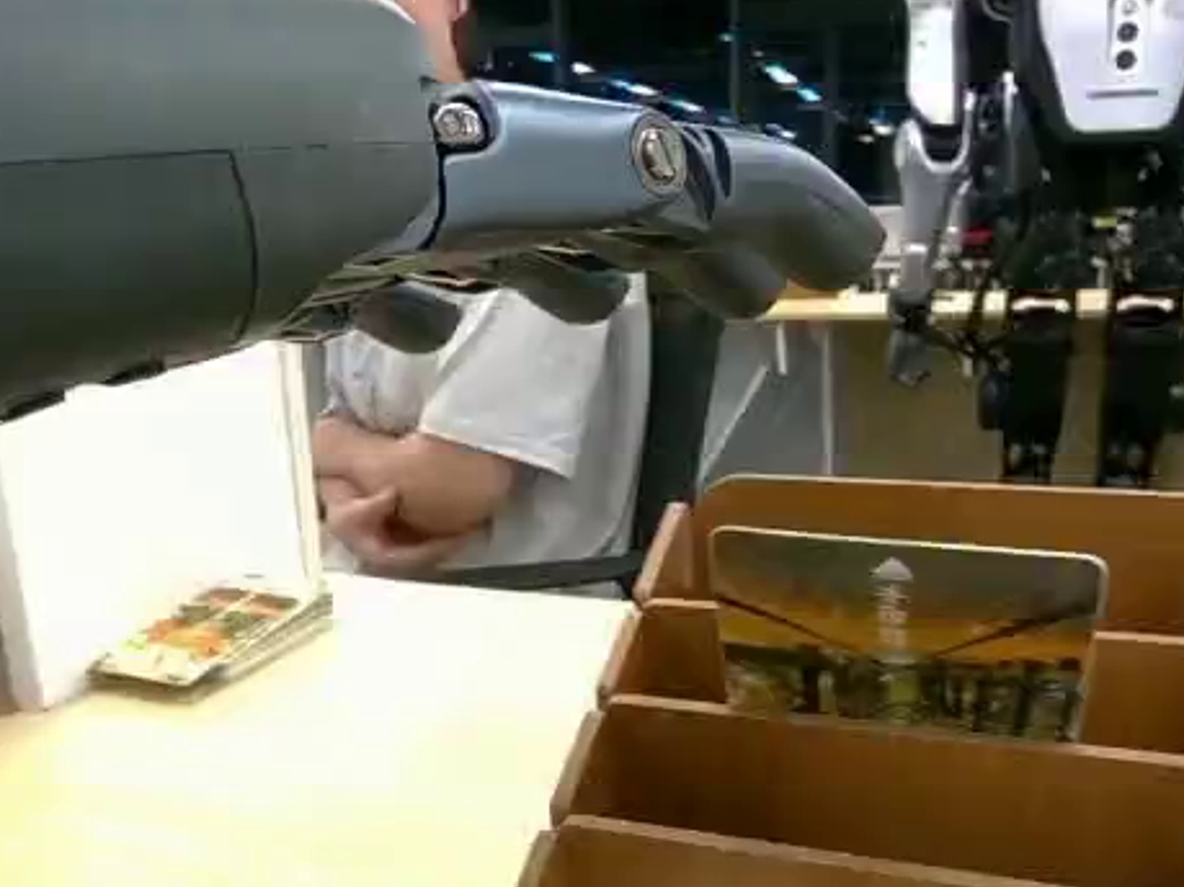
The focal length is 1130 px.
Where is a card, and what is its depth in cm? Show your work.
Location: (911, 633)
Opposite edges: (720, 619), (1090, 649)
Apparent size = sqrt((1090 - 720)^2 + (649 - 619)^2) = 371 px
Real size: about 5.4 cm
Depth = focal length * real size / apparent size = 1130 * 5.4 / 371 = 16.4 cm
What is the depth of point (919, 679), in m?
0.174
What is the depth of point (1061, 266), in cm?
200.2
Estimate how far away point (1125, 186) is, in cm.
193.9
